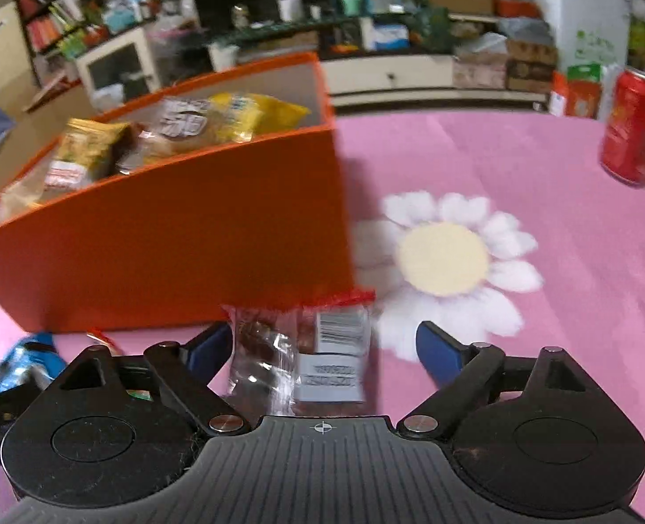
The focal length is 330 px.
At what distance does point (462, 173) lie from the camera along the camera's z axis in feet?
0.852

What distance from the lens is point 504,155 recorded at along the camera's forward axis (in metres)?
0.273

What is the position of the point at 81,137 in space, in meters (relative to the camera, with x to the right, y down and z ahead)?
(-0.183, -0.092, 0.187)

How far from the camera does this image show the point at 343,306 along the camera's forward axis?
0.160 metres

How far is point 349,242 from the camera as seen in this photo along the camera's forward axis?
0.479 feet

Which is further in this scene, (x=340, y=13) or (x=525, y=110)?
(x=525, y=110)

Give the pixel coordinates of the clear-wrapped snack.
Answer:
(303, 353)

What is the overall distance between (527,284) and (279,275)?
145mm

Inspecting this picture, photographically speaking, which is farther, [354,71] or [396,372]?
[354,71]

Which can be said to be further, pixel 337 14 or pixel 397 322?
pixel 337 14

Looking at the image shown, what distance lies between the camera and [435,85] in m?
1.237

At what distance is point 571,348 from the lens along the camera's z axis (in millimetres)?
138

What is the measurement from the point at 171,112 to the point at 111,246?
0.274ft

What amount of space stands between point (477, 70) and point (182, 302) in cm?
150.7

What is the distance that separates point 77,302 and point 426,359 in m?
0.204

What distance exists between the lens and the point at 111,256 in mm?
139

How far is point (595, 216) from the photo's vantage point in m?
0.201

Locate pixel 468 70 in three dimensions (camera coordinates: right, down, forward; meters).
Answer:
(0.635, -0.833, 1.157)
